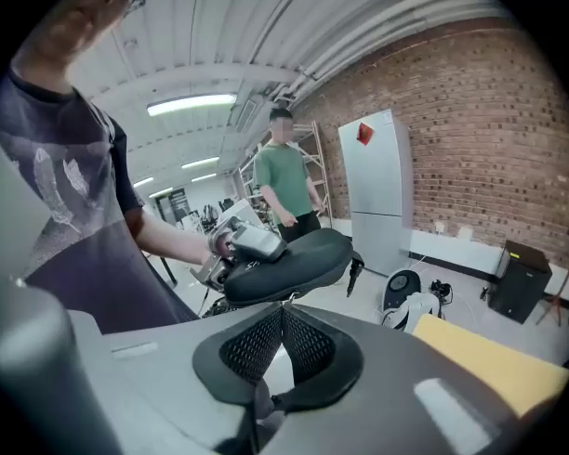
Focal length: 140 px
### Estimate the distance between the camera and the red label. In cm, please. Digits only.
97.6

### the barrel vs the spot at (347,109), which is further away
barrel not visible

